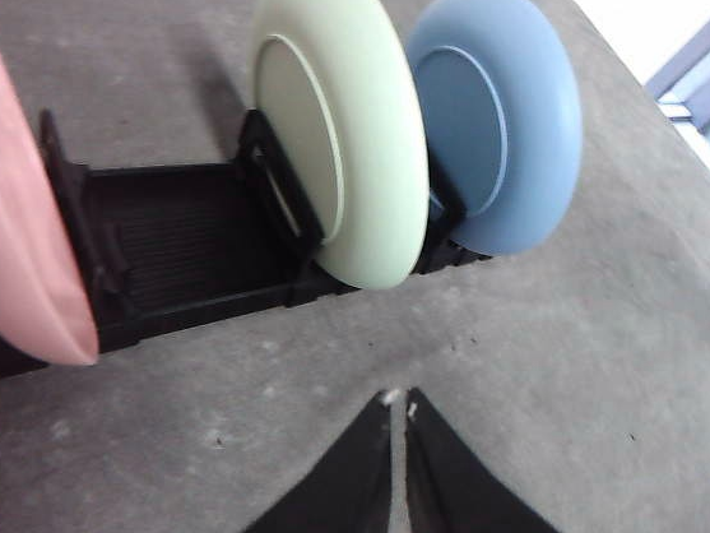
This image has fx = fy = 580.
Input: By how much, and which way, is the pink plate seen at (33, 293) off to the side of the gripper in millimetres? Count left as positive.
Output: 126
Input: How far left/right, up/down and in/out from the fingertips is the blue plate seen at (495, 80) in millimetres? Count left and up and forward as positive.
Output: [-59, 55, 277]
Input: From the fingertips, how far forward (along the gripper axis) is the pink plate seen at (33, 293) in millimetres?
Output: 80
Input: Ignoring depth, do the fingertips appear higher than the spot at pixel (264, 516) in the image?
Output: yes
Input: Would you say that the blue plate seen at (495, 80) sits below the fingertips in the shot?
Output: no
